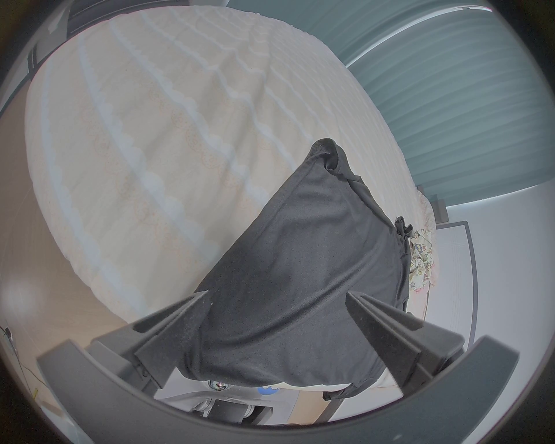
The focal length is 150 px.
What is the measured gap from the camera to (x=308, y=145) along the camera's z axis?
0.738 ft

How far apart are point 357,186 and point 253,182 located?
8.61 inches

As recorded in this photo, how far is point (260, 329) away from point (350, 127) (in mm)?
486

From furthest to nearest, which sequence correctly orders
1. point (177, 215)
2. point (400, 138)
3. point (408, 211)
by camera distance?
1. point (400, 138)
2. point (408, 211)
3. point (177, 215)

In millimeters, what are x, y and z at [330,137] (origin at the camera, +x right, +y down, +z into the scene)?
(109, -173, 272)

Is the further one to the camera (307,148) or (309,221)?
(307,148)

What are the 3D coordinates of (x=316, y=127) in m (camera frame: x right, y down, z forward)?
(0.074, -0.177, 0.250)

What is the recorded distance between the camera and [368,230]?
0.950 feet

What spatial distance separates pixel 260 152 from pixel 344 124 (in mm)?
307

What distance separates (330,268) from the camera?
7.93 inches

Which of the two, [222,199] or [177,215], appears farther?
[222,199]

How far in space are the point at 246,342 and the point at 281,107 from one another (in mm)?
316

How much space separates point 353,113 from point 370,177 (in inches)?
9.90

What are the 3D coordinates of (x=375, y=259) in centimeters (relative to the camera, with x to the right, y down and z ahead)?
(21.7, 8.3, 28.9)

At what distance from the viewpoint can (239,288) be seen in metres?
0.13

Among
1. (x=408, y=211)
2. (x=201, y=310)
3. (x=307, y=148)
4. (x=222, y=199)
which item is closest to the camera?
(x=201, y=310)

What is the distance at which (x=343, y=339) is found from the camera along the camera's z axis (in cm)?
19.6

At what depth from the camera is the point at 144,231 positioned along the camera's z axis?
9.6 cm

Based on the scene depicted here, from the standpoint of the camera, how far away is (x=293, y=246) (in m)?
0.17

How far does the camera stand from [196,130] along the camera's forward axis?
12.8 centimetres

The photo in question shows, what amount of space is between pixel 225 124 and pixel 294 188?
113 millimetres

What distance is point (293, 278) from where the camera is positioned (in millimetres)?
164

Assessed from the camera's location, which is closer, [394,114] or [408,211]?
[408,211]
